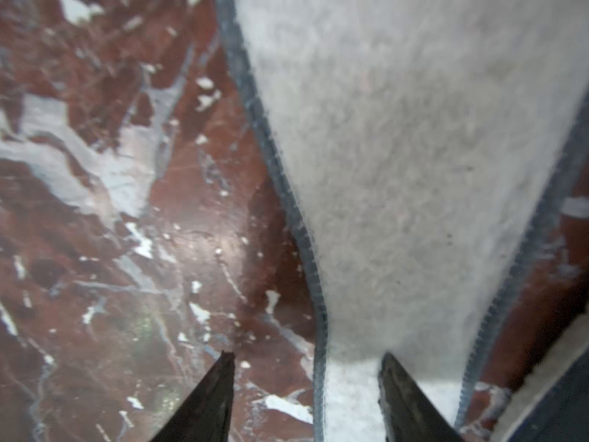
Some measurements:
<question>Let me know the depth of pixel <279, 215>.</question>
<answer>7.7 centimeters</answer>
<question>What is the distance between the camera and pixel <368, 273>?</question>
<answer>7.7 centimeters</answer>
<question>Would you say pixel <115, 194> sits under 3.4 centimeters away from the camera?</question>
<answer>no</answer>
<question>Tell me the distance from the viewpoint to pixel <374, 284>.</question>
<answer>7.8 centimeters</answer>
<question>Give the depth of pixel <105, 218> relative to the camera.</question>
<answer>8.3 centimeters</answer>
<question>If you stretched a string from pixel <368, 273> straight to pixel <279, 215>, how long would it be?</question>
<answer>3.2 centimeters</answer>
